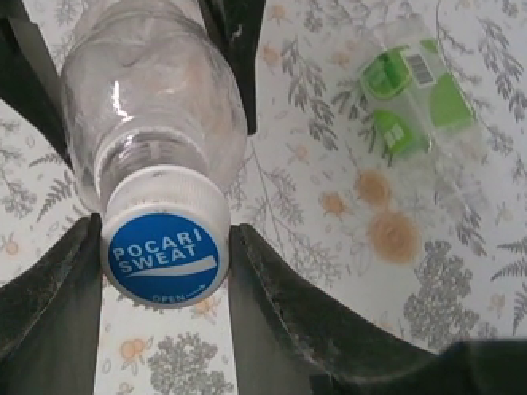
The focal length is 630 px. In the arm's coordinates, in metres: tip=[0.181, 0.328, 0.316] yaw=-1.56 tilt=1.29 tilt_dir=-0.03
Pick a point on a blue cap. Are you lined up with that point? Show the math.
Blue cap: pixel (164, 250)
Spot straight below the gripper: (166, 235)
Gap right in the image ≈ -0.002 m
Gap up in the image ≈ -0.007 m
Image right, in the arm's axes = (cos(yaw), sin(yaw)) = (cos(-1.56), sin(-1.56)) = (0.011, -1.000)
Image up, in the arm's axes = (-sin(yaw), cos(yaw)) = (1.000, 0.011)
Move = gap right × image right + gap up × image up = -0.002 × (0.011, -1.000) + (-0.007) × (1.000, 0.011) = (-0.007, 0.002) m
Goal = tip + move = (0.181, 0.328) + (-0.007, 0.002) = (0.174, 0.330) m
Length of the move = √((-0.007)² + 0.002²) = 0.007 m
Lined up (within 0.02 m)? 0.007 < 0.02, so yes
